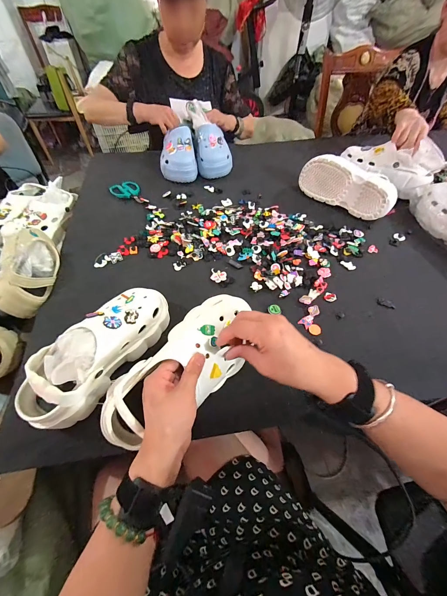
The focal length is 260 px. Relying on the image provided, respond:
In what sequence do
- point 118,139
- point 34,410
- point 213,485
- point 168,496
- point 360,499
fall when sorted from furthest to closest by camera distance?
point 118,139
point 360,499
point 213,485
point 34,410
point 168,496

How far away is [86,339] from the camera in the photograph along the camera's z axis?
1.193ft

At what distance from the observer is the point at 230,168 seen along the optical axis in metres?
0.829

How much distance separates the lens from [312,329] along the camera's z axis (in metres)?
0.487

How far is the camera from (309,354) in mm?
283

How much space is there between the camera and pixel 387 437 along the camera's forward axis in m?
0.283

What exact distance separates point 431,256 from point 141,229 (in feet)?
2.334

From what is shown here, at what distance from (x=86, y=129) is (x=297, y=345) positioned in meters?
2.799

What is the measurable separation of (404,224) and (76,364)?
796 mm

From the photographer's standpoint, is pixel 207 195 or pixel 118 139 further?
pixel 118 139

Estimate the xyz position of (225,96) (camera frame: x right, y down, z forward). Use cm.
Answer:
(0.9, -79.1, 100.3)

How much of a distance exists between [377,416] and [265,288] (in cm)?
31.9

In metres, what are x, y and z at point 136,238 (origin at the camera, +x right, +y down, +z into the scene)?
(-0.223, -0.151, 0.652)

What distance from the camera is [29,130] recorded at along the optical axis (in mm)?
2100

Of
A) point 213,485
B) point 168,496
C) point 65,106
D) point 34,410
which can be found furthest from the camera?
point 65,106

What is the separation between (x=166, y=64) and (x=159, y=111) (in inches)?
8.32

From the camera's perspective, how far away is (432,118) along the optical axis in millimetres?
1072

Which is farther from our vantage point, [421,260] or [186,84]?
[186,84]

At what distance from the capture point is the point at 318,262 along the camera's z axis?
1.937 feet

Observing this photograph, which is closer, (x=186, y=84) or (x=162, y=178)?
(x=162, y=178)

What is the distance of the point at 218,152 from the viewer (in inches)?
31.05

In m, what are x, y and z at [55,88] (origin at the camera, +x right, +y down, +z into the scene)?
(-1.283, -1.596, 1.944)

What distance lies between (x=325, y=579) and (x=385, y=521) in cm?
41.4
